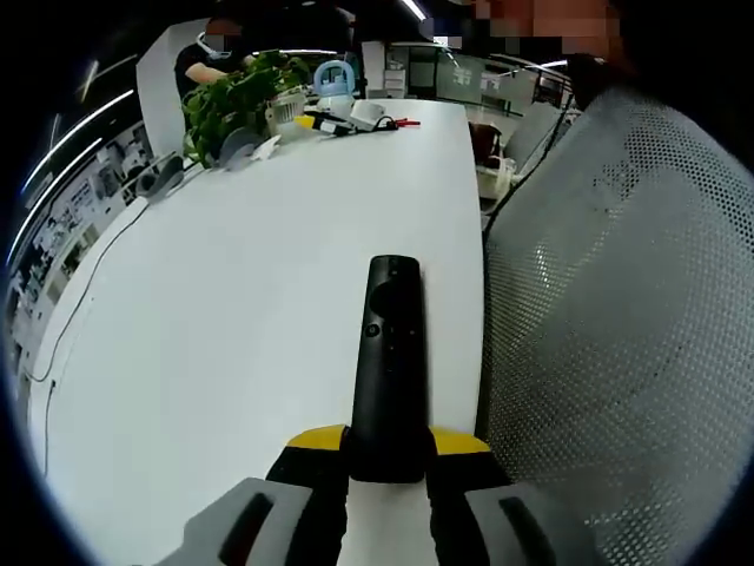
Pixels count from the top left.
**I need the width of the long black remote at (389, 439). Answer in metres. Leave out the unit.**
0.035

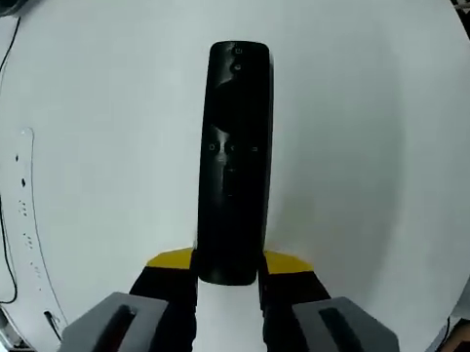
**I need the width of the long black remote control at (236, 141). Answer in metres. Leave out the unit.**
0.036

